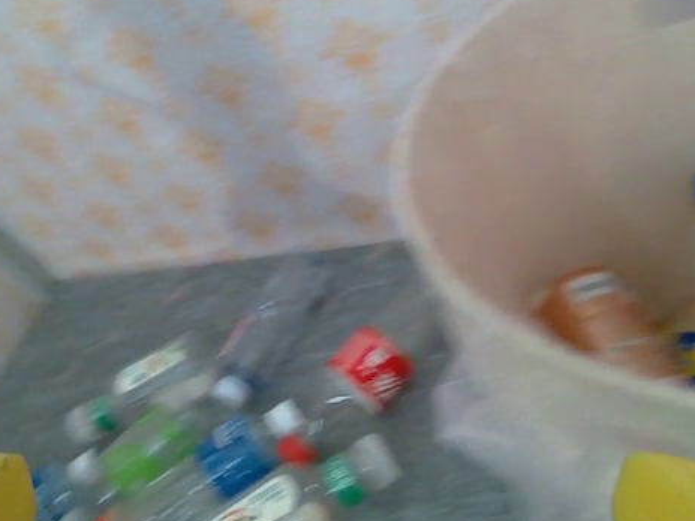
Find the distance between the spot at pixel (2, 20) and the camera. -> 56.1 centimetres
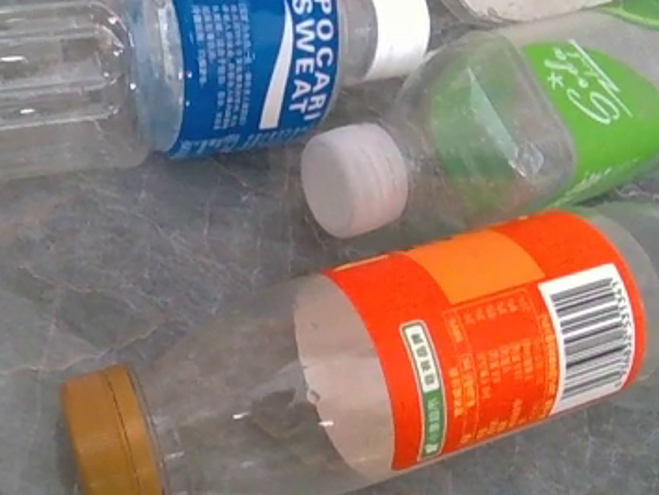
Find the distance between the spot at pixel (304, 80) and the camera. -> 20.7 centimetres
